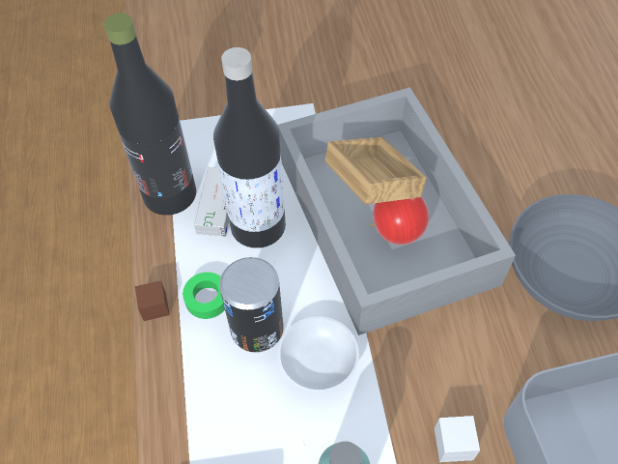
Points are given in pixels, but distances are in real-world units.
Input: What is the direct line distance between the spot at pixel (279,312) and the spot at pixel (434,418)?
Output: 21.6 cm.
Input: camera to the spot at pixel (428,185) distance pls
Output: 97.7 cm.
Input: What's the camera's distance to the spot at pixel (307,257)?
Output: 91.6 cm.
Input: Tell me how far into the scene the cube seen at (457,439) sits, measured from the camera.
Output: 74.4 cm.
